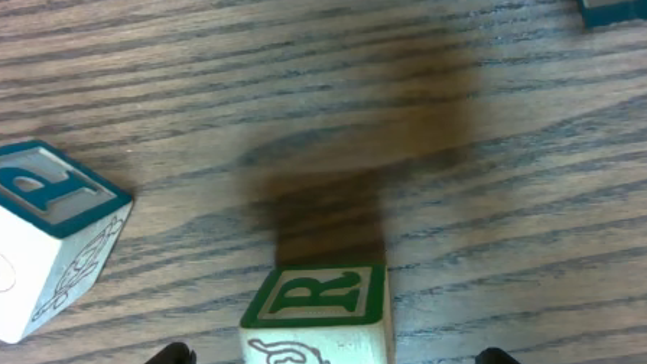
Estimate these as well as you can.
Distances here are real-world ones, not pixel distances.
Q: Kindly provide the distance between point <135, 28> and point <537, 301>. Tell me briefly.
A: Looks like 11.8 cm.
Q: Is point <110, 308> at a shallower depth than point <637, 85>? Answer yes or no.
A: No.
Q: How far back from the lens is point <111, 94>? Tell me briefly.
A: 11.7 cm, roughly.
